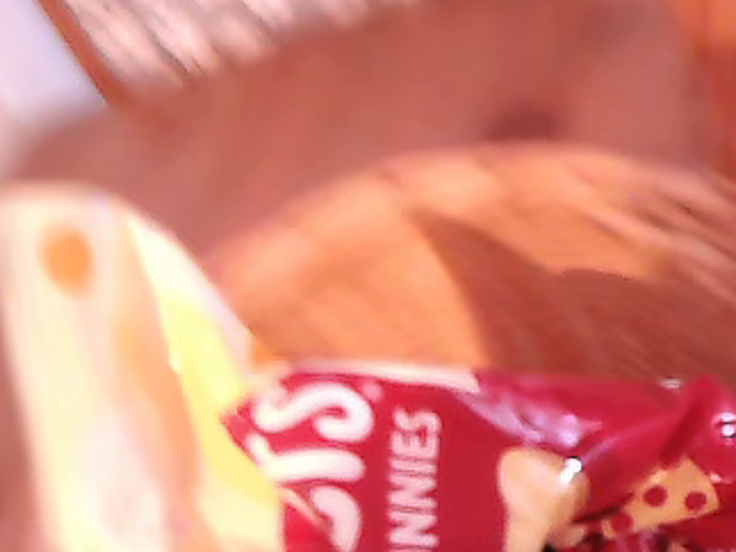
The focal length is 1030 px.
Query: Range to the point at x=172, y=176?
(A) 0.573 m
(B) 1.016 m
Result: (A)
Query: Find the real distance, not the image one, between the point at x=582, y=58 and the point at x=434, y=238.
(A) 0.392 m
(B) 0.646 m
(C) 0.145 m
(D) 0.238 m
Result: (D)
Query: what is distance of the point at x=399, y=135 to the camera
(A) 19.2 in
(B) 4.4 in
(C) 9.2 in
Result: (A)
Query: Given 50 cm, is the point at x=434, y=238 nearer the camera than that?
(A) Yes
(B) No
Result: (A)
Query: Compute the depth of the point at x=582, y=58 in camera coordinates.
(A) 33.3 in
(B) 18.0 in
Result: (B)
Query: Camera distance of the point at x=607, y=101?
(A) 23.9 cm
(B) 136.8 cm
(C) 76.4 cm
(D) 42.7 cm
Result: (D)
